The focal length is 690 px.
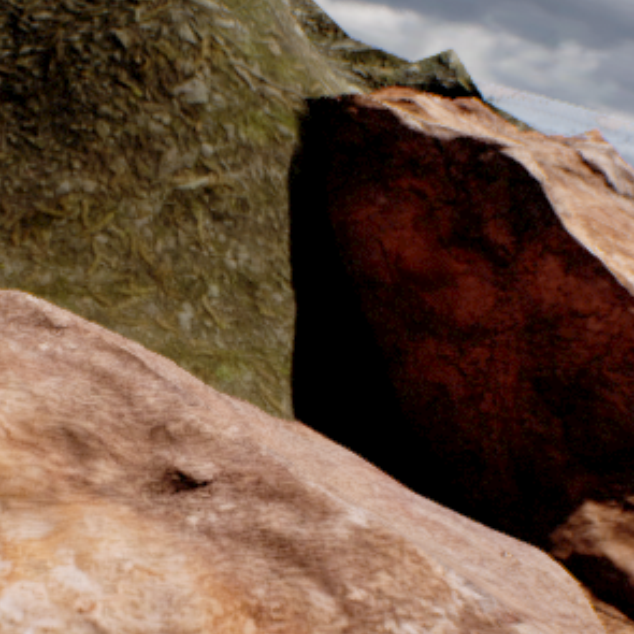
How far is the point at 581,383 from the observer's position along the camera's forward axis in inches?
1034

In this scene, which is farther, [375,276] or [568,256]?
[375,276]

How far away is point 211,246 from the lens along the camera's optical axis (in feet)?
88.7

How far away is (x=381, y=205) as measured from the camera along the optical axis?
30.0 metres

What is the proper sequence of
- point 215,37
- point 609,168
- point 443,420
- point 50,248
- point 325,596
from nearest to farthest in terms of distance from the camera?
1. point 325,596
2. point 50,248
3. point 443,420
4. point 215,37
5. point 609,168

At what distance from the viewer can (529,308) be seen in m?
26.6

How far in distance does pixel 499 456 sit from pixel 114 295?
565 inches

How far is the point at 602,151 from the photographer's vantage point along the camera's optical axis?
38682mm

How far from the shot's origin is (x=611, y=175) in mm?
38359

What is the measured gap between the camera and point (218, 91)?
30647 mm

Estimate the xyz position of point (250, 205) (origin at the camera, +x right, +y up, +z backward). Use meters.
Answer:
(-2.90, 4.26, -28.84)

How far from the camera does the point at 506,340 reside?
26.1 meters

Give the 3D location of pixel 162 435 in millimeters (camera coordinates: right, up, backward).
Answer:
(-3994, -3024, -17089)

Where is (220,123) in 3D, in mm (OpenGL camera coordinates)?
(-4225, 7633, -29853)

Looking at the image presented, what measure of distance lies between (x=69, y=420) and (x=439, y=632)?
977 cm

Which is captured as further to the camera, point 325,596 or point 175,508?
point 175,508

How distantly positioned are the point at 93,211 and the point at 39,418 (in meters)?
11.3

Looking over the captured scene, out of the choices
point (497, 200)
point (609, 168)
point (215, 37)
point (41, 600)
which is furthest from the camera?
point (609, 168)

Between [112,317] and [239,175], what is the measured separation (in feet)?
29.9

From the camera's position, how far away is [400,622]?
13.4 m

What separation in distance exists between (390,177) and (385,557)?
18851mm

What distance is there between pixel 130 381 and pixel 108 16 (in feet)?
64.4

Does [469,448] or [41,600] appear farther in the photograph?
[469,448]
